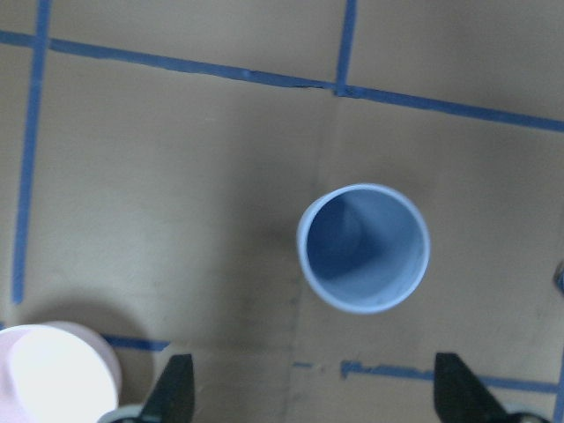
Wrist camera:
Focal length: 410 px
* **fingertip approach offset of the cup at pixel (x=363, y=235):** 7 inches
* **alignment offset from the gripper axis to the cup at pixel (x=363, y=235):** right 2 inches, up 1 inch
